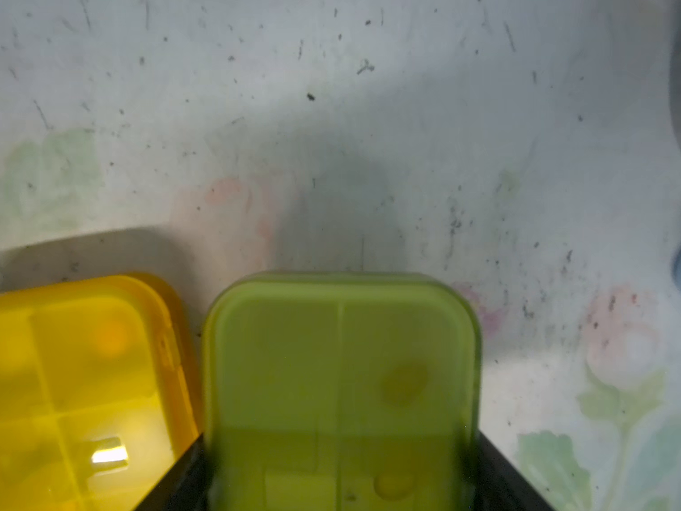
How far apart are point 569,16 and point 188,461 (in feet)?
0.577

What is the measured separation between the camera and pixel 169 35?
0.318 ft

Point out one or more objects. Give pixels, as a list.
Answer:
- closed yellow-green pillbox (338, 379)

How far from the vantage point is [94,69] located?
3.79 inches

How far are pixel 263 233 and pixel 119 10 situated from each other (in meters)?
0.079

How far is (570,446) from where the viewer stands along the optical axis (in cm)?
13.5

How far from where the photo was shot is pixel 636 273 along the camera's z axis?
12.6cm

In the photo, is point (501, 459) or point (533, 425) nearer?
point (501, 459)

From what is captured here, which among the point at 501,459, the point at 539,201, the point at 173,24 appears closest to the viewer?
the point at 501,459

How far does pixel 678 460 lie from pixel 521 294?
0.371ft

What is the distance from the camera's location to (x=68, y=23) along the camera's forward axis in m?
0.094

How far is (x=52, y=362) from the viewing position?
0.086 m

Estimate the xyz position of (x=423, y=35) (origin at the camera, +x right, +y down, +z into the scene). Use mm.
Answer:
(28, -69, 105)

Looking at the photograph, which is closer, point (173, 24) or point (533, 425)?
point (173, 24)

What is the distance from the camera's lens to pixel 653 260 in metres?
0.126

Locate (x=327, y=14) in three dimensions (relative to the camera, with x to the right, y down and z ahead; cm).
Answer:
(-0.5, -7.4, 10.1)

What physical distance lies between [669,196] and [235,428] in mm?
172

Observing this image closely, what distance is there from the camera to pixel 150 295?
0.092 metres
